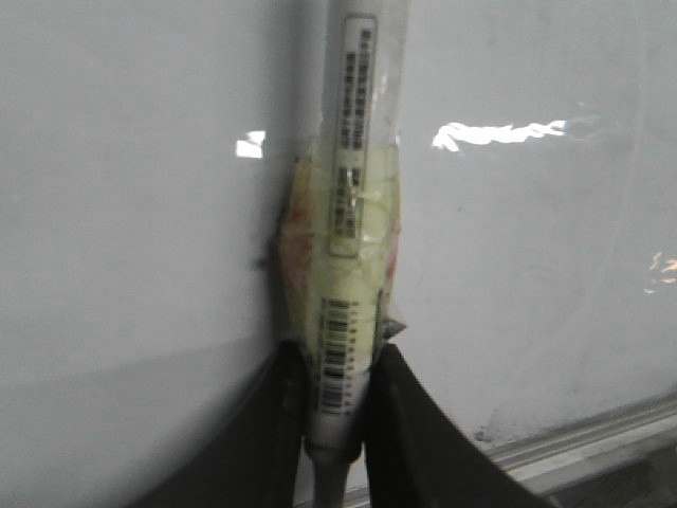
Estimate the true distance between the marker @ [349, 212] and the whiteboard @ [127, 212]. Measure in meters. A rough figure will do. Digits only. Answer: 0.05
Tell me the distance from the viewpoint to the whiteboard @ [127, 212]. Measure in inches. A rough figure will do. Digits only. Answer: 4
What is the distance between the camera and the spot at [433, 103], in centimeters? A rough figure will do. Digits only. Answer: 13
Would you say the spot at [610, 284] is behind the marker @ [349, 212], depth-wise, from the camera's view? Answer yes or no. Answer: Yes
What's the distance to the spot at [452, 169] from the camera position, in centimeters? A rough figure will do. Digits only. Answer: 14
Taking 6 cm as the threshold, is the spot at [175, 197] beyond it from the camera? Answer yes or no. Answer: Yes
